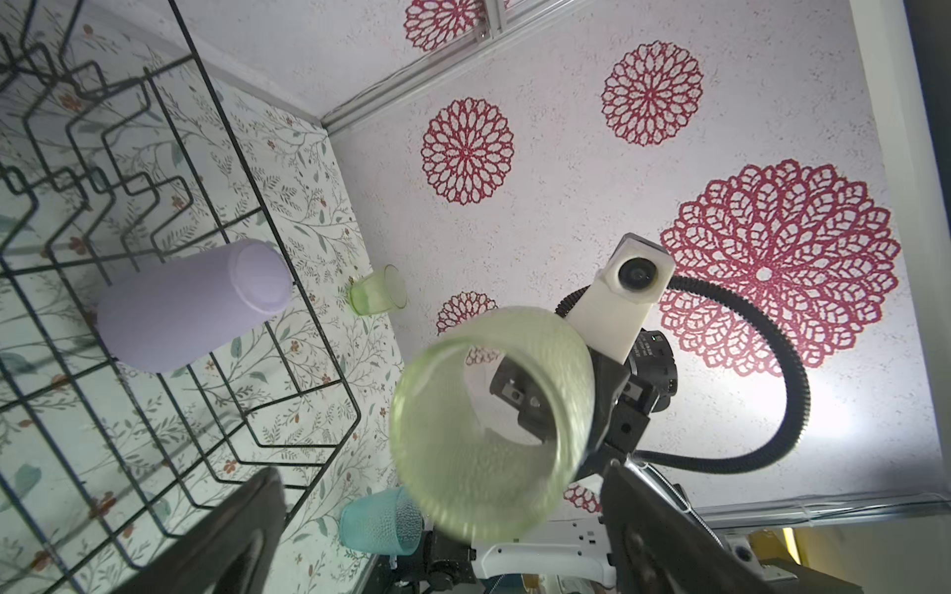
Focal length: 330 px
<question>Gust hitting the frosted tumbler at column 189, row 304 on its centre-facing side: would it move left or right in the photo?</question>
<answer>left</answer>
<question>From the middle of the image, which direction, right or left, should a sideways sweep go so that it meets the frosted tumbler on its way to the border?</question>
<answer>left</answer>
